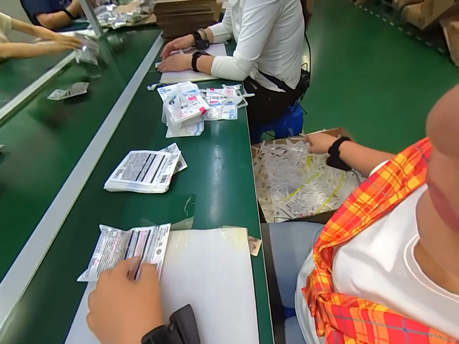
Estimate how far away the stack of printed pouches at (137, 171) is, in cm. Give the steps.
Opposite edges: (104, 188), (180, 151)
Actual size ≈ 20.1 cm
Size in the image = sqrt((180 - 104)^2 + (188 - 151)^2) = 85 px
Focal length ≈ 200 px
Depth = focal length * actual size / size in the image = 200 * 20.1 / 85 = 47.3 cm
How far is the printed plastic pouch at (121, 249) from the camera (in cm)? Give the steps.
Opposite edges: (77, 281), (170, 224)
Actual size ≈ 18.5 cm
Size in the image = sqrt((170 - 77)^2 + (281 - 224)^2) = 109 px
Depth = focal length * actual size / size in the image = 200 * 18.5 / 109 = 33.9 cm
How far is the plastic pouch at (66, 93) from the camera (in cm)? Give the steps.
Opposite edges: (47, 97), (88, 86)
Actual size ≈ 16.8 cm
Size in the image = sqrt((88 - 47)^2 + (97 - 86)^2) = 42 px
Depth = focal length * actual size / size in the image = 200 * 16.8 / 42 = 80.0 cm
